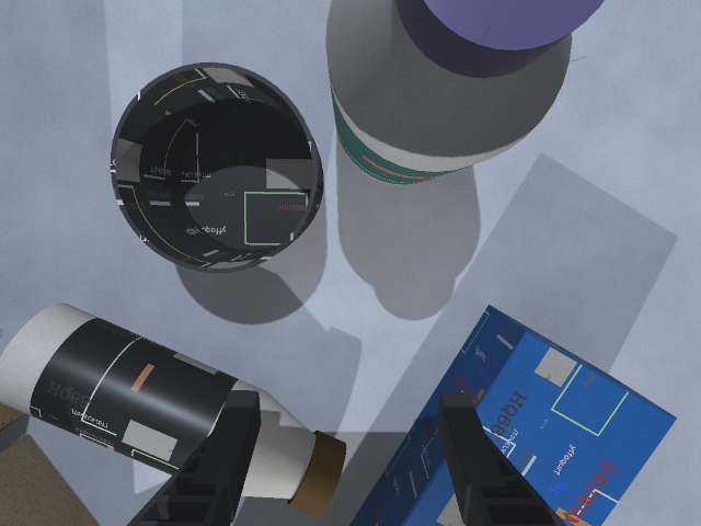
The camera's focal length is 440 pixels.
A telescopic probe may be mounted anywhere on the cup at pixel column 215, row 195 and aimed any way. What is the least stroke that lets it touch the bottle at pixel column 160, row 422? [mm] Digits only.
45
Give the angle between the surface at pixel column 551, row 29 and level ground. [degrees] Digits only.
0
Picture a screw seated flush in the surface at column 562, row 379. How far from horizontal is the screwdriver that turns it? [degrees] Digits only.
90
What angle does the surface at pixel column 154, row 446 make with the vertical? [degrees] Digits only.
82
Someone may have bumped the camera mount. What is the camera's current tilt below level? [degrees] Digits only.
83
